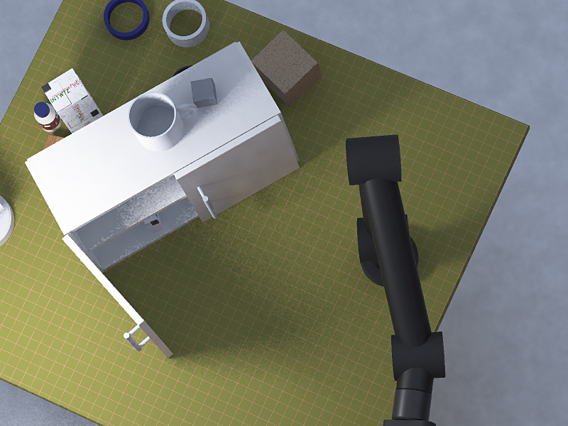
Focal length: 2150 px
Question: Depth to the bottle at (47,116), please. In centimeters, please. Answer in JSON.
Answer: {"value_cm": 438}

Question: Not the pixel distance, the real one: how far is the mug at (157,121) from the box at (287,68)? In centimeters, please. Answer in JSON.
Answer: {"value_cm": 38}

Question: For the box at (287,68) and pixel (451,380), which is farther from the camera? Answer in JSON.
Answer: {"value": "pixel (451,380)"}

